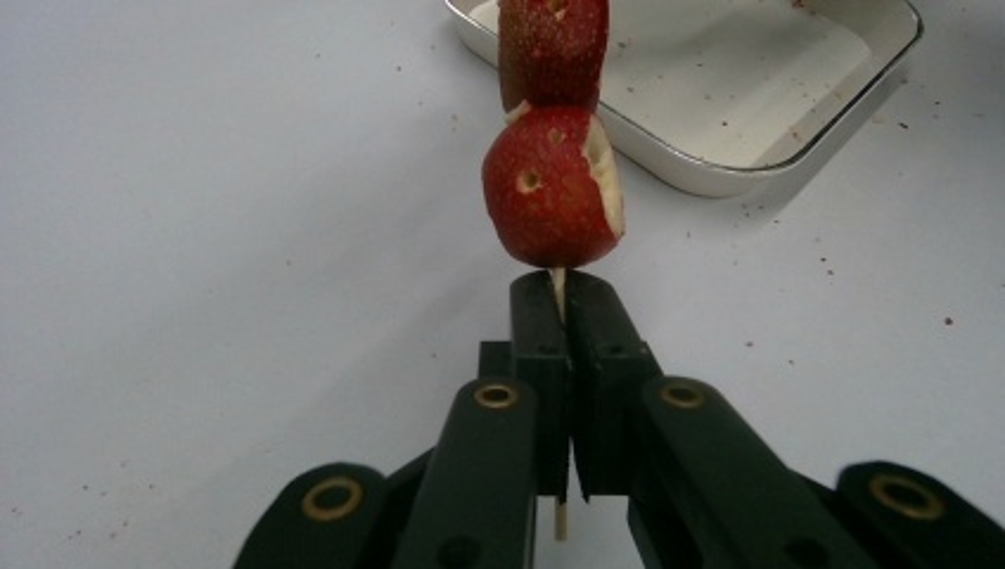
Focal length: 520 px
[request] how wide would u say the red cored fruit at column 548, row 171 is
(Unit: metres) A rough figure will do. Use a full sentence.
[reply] In reality, the red cored fruit at column 548, row 171 is 0.02 m wide.
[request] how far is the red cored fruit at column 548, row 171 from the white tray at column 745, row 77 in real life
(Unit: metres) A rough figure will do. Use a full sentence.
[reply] In the real scene, the white tray at column 745, row 77 and the red cored fruit at column 548, row 171 are separated by 0.17 m, point to point.
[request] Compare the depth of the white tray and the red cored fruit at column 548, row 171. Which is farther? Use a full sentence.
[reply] Looking at the white tray and the red cored fruit at column 548, row 171, the one further back is the white tray.
